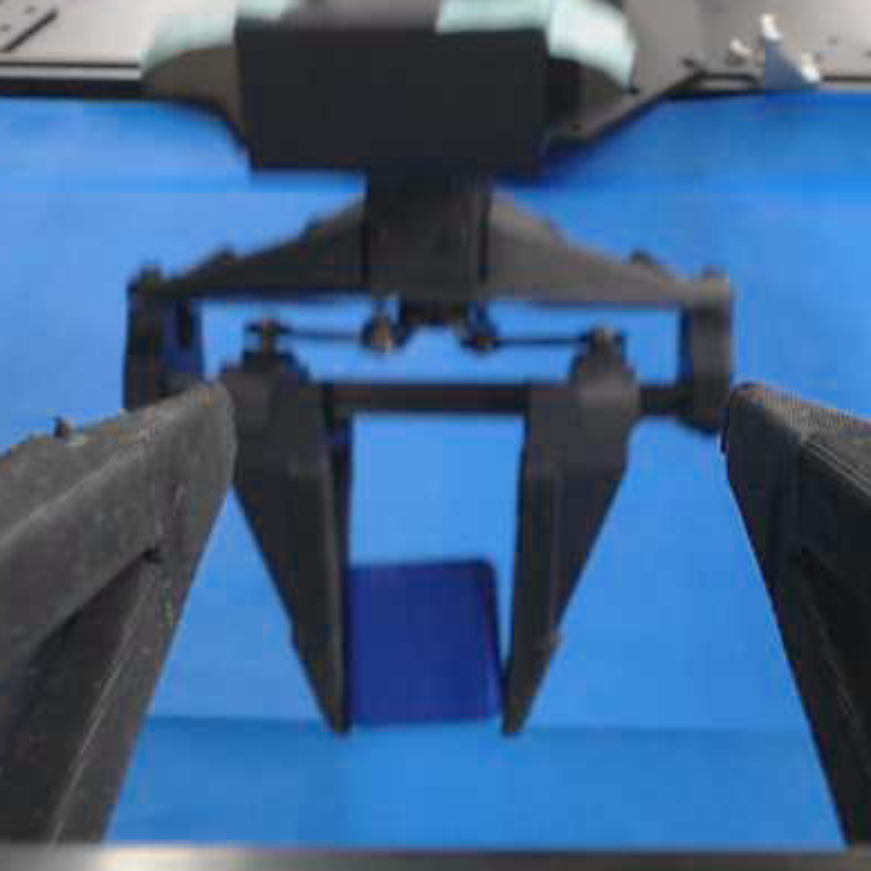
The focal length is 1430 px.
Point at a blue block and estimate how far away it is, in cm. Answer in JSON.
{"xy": [420, 618], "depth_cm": 33.4}
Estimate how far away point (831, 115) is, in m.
0.648
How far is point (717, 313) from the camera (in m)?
0.320
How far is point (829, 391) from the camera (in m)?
0.552
